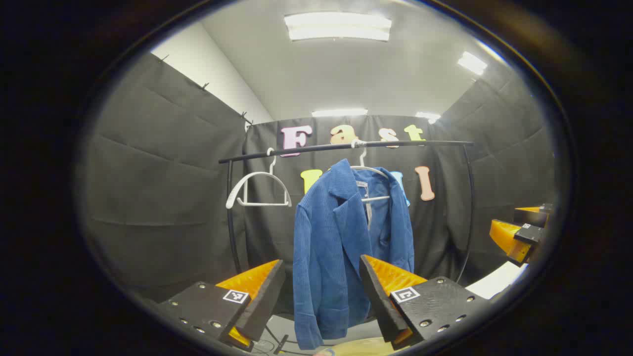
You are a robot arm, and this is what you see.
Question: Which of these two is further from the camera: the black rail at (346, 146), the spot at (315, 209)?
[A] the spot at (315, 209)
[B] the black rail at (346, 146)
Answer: [B]

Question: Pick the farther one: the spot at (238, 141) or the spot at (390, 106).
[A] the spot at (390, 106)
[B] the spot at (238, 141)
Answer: [A]

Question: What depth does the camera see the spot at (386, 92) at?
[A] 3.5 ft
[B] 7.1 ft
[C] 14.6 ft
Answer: [B]

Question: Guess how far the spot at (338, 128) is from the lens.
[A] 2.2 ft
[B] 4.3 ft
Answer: [B]

